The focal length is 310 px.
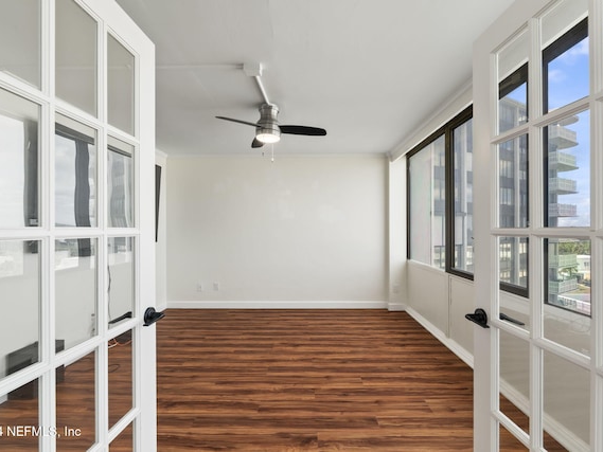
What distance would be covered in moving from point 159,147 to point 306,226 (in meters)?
2.44

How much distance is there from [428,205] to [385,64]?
2.26m

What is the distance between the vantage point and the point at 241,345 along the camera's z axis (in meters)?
3.37

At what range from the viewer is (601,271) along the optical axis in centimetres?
74

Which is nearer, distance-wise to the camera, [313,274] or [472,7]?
[472,7]

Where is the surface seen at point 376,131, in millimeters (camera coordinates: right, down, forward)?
(916, -1148, 3771)

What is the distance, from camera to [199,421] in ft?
6.64

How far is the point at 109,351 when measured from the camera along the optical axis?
39.2 inches

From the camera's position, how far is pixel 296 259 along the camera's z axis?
493 centimetres

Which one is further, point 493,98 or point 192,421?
point 192,421

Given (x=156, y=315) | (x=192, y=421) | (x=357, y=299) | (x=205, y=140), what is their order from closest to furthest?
(x=156, y=315) < (x=192, y=421) < (x=205, y=140) < (x=357, y=299)

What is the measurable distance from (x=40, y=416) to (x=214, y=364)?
7.57 feet

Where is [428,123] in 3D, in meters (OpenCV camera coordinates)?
(1.36, -1.10, 3.31)

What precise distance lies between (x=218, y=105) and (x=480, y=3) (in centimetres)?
216

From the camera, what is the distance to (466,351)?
2892mm

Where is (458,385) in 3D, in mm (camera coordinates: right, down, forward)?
(1239, 1263, 2443)

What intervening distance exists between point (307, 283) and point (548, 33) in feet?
14.2

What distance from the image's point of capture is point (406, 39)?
1.91 metres

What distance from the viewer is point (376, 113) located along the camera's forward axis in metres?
3.18

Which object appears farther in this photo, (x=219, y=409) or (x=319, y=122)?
(x=319, y=122)

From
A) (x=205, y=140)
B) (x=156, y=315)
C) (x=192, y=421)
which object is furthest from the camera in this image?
(x=205, y=140)

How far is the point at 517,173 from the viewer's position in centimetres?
100

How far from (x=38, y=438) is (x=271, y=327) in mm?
3348
